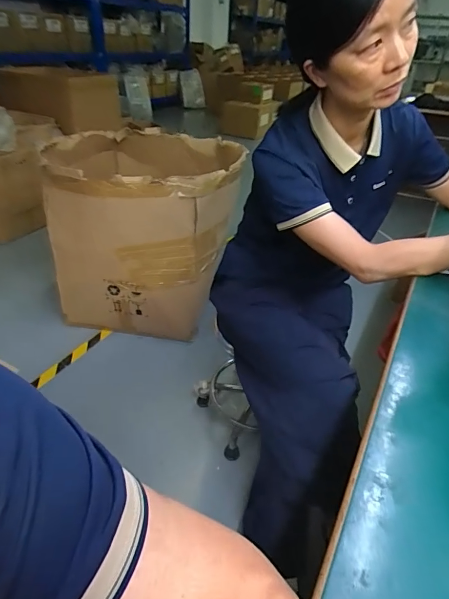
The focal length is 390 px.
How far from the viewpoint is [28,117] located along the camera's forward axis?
229.1 cm

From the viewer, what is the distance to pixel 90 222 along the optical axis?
1244 mm

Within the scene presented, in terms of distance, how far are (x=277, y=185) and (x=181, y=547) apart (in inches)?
25.22

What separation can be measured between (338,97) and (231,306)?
483 millimetres

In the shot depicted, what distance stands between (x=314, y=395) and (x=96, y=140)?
149.9 centimetres

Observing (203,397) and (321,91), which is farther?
(203,397)

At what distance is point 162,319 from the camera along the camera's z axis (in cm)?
148.7

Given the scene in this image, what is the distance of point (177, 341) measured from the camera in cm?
153.5

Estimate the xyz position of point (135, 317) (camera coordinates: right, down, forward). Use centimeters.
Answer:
(-34.3, 6.9, 149.0)

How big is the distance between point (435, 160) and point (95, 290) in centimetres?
111.6

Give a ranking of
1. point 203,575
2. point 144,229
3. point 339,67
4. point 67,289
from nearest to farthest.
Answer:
point 203,575 → point 339,67 → point 144,229 → point 67,289

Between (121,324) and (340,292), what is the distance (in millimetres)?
904

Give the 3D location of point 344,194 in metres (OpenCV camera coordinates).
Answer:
(0.252, -0.220, 0.807)

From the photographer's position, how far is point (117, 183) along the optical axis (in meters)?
1.176

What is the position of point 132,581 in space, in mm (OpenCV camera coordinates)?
(-48, 148, 202)

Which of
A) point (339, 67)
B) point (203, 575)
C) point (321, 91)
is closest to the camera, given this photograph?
point (203, 575)

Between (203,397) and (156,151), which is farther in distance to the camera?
(156,151)

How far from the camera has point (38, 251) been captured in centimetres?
202.6

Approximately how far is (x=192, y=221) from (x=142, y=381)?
66.5cm

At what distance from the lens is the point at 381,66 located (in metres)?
0.581

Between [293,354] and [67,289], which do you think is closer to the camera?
[293,354]

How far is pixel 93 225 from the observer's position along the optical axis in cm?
124.6

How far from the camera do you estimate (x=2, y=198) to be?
188.7cm
